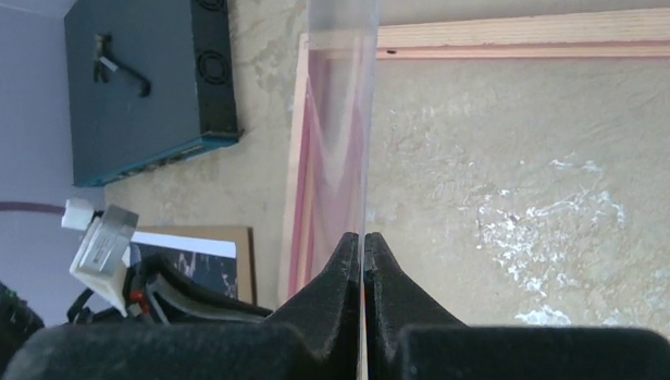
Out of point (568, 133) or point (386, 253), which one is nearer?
point (386, 253)

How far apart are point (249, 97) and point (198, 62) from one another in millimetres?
62

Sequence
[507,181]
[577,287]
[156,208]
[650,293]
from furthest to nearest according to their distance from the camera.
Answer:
[156,208]
[507,181]
[577,287]
[650,293]

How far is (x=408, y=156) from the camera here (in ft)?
1.135

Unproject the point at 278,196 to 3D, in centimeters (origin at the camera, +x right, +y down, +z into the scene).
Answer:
(-5.3, 0.6, 46.4)

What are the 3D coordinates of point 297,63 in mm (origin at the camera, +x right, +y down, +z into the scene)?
(-34, -116, 438)

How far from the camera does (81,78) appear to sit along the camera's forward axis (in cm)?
76.3

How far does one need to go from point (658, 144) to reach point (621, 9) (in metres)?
0.074

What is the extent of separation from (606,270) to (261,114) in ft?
1.128

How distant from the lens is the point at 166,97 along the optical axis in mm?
537

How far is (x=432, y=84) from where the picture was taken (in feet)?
1.076

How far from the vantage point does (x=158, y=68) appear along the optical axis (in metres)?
0.554

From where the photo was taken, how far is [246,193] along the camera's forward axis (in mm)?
506

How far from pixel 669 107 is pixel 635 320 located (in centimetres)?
11.1

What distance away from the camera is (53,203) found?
82.4 cm

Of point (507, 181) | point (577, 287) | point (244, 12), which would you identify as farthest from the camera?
point (244, 12)

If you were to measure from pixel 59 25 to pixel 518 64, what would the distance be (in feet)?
2.792

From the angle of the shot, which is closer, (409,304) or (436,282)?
(409,304)

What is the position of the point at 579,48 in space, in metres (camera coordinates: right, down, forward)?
(0.137, -0.079, 0.254)

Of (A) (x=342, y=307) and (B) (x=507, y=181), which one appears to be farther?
(B) (x=507, y=181)

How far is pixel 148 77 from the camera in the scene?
1.888ft

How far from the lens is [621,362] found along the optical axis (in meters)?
0.031

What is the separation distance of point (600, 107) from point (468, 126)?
8.3 centimetres
